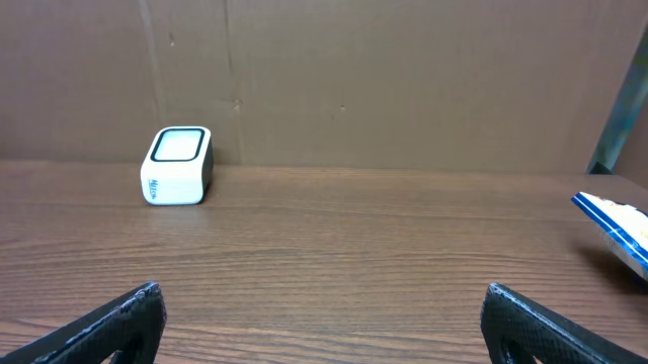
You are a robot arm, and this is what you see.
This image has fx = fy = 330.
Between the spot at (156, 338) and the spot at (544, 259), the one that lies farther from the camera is the spot at (544, 259).
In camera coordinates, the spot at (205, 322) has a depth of 30.6 cm.
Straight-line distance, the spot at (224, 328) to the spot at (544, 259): 37.3 cm.
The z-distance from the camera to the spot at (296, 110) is 59.7 cm.
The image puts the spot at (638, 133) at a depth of 58.1 cm.
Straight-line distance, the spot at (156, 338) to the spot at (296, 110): 53.3 cm.
